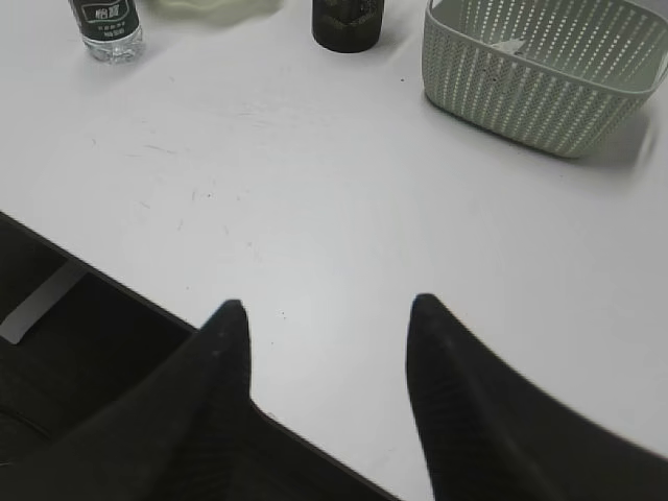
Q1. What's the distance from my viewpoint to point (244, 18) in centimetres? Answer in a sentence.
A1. The camera is separated from point (244, 18) by 58.1 cm.

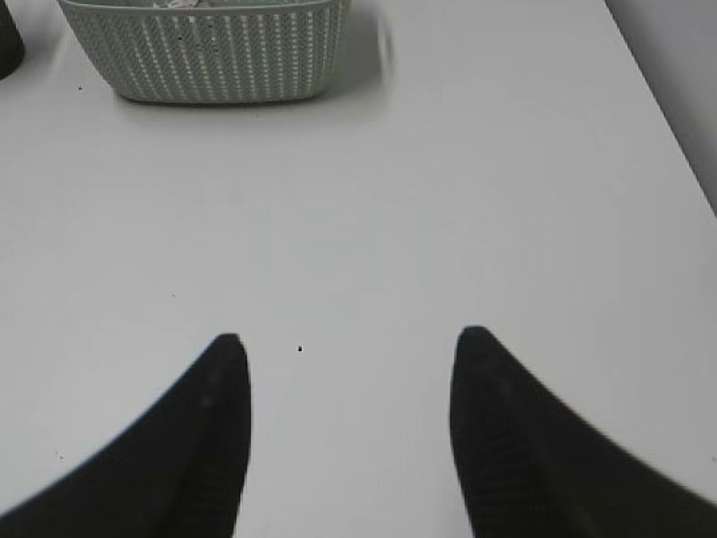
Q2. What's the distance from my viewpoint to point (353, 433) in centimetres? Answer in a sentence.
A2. The camera is separated from point (353, 433) by 34.2 cm.

